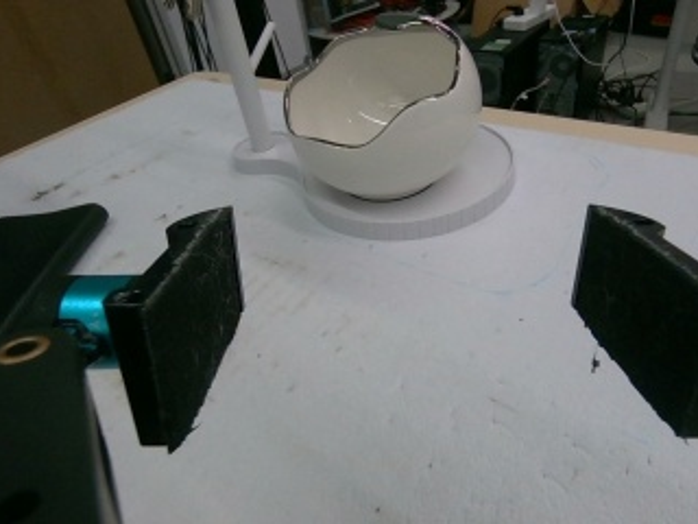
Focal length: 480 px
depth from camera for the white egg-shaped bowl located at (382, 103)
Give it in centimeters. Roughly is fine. Roughly 37 centimeters from the viewpoint.
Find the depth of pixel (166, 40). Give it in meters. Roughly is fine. 1.88 meters from the camera.
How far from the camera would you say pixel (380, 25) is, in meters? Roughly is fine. 0.32 meters.
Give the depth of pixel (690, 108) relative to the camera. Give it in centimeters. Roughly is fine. Roughly 169 centimeters from the viewpoint.
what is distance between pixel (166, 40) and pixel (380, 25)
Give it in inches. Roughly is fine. My estimate is 73 inches.
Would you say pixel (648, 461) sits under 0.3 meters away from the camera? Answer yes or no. yes
